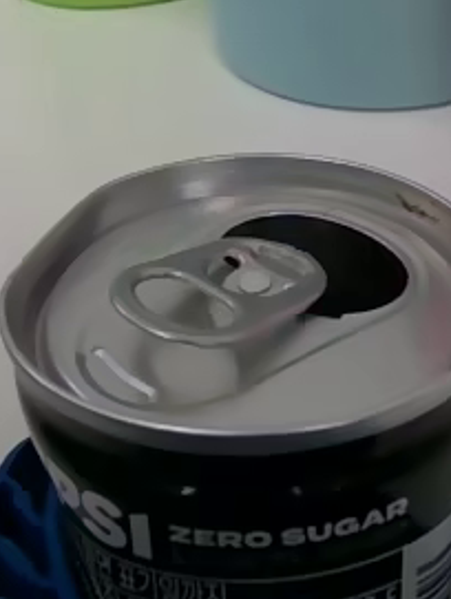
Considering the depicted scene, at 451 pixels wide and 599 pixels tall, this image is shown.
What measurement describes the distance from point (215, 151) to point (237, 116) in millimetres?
25

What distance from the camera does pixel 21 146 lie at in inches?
13.03

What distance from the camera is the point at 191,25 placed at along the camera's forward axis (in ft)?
1.302

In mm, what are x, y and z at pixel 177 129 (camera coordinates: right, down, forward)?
(-18, -65, 329)

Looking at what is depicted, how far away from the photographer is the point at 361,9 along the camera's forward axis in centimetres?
29.6

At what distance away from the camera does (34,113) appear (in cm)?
34.9

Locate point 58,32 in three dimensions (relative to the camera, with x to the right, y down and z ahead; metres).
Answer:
(-0.081, -0.129, 0.408)

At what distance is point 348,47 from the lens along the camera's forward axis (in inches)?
12.12

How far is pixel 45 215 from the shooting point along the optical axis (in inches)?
11.68

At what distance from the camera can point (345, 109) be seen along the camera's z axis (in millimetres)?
327

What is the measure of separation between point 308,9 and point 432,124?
0.205 feet

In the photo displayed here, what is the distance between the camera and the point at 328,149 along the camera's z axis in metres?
0.307

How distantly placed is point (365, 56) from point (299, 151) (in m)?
0.043
